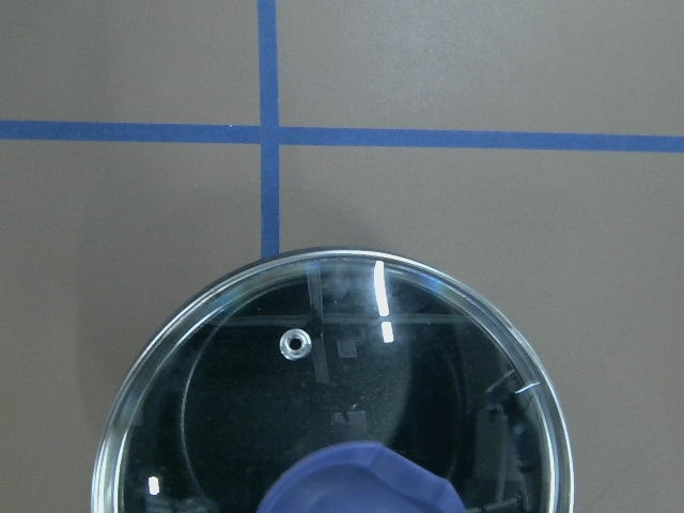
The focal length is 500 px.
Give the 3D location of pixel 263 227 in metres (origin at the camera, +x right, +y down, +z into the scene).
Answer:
(-0.043, -0.017, 0.273)

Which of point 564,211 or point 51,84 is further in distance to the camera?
point 564,211

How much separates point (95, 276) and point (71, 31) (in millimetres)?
132

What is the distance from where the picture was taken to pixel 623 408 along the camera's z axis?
29.2 cm

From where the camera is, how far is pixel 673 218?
299mm

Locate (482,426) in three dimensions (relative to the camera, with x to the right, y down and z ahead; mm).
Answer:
(67, 80, 236)

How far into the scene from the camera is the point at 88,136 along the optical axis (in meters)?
0.27

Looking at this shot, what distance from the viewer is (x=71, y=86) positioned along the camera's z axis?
10.42 inches

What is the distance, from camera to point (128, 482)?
218 millimetres

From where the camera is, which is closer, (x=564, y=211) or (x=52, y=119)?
(x=52, y=119)

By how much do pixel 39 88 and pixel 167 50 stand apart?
7.0cm

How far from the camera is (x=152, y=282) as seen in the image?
0.872 ft

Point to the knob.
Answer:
(363, 482)

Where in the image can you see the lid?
[322,386]

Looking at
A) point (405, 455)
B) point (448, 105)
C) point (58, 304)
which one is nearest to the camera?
point (405, 455)

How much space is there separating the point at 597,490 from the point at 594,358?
7.6 centimetres

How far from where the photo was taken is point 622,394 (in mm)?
292

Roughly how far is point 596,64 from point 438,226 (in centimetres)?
13.9

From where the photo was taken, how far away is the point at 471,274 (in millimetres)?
285
